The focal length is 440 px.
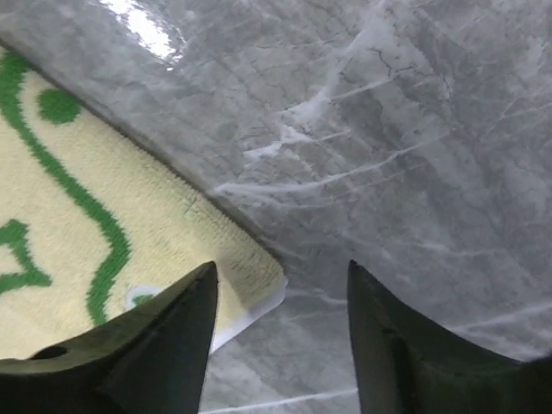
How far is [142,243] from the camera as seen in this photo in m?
0.162

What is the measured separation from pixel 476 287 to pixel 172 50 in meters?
0.131

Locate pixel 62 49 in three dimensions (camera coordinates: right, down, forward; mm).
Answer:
(-66, -49, 139)

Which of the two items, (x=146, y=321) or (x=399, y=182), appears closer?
(x=146, y=321)

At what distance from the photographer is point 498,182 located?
5.43 inches

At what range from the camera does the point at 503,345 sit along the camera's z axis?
0.167 metres

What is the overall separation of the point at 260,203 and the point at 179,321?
0.204 feet

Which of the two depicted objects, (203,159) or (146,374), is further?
(203,159)

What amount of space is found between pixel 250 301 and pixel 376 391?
3.14 inches

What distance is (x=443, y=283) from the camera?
0.158 metres

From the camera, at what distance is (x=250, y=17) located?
5.00 inches

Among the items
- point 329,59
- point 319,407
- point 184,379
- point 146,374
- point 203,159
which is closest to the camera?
point 146,374

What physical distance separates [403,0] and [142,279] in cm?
13.0

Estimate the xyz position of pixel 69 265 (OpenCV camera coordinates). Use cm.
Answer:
(-7.8, 2.2, 17.0)

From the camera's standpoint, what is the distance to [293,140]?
0.142 meters

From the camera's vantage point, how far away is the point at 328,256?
0.524ft

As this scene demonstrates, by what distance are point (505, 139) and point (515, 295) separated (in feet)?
0.201

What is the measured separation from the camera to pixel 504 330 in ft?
0.538

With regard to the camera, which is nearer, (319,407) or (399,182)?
(399,182)

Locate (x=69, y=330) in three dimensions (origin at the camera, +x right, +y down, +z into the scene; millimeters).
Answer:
(-85, 51, 184)

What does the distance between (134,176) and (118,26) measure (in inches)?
1.82

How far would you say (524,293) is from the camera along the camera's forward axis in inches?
6.11

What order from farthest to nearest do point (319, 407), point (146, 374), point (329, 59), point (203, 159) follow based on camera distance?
point (319, 407)
point (203, 159)
point (329, 59)
point (146, 374)
